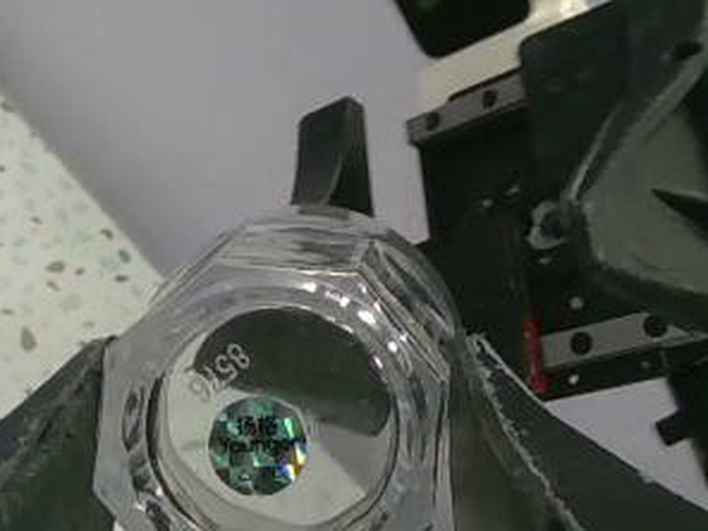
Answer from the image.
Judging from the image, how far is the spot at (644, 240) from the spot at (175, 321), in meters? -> About 0.094 meters.
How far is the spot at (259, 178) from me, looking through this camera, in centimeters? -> Maybe 86.4 centimeters.
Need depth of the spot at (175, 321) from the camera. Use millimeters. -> About 121 millimeters from the camera.
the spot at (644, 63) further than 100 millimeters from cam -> Yes.
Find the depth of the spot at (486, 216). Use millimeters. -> Its depth is about 265 millimeters.
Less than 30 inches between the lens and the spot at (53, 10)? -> No.
